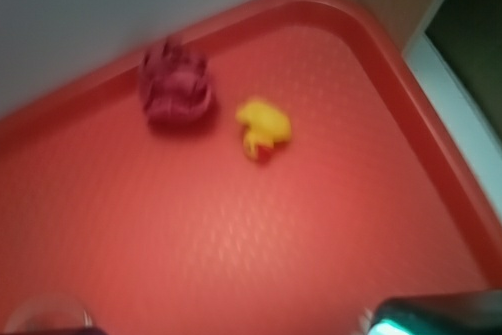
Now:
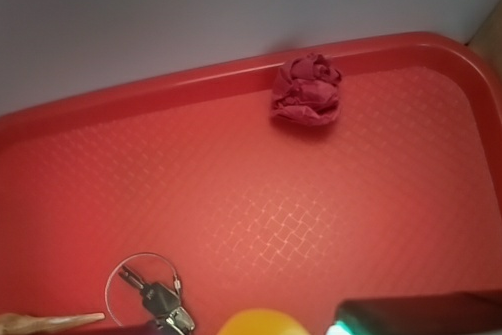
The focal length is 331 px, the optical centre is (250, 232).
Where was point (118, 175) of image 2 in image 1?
[2, 229]
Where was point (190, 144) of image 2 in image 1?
[69, 173]
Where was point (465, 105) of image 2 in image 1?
[346, 51]
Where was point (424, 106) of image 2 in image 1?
[304, 64]
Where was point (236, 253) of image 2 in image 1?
[147, 275]
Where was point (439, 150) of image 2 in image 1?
[331, 105]
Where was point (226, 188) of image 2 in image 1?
[118, 209]
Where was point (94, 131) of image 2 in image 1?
out of view
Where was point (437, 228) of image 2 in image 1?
[352, 185]
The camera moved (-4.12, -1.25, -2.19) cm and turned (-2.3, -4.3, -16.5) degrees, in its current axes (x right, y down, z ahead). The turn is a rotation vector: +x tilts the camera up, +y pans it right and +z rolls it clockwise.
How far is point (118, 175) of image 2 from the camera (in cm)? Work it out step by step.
Same point in image 1: (2, 229)
Lens distortion: too large to triangulate
Depth ~ 23.6 cm
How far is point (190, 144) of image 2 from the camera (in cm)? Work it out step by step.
Same point in image 1: (69, 173)
Lens distortion: too large to triangulate
Depth ~ 23.5 cm
